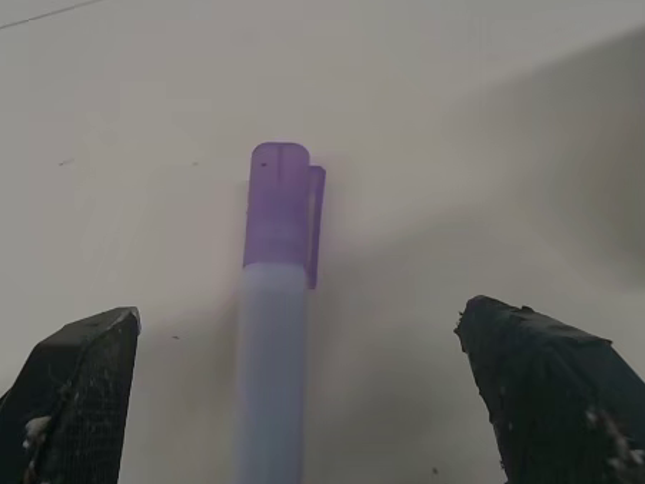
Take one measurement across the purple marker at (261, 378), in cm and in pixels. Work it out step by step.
Actual span ≈ 1.6 cm
Opposite edges: (237, 377), (305, 382)
Span in the image = √((305 − 237)² + (382 − 377)²) = 68 px
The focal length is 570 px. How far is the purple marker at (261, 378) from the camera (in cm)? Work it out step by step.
Depth = focal length × actual span / span in the image = 570 × 1.6 / 68 = 13.4 cm
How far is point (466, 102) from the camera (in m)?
0.18
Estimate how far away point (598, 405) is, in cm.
6.5
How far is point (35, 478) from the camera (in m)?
0.06
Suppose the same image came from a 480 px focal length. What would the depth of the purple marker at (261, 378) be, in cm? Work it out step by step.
Depth = focal length × actual span / span in the image = 480 × 1.6 / 68 = 11.3 cm
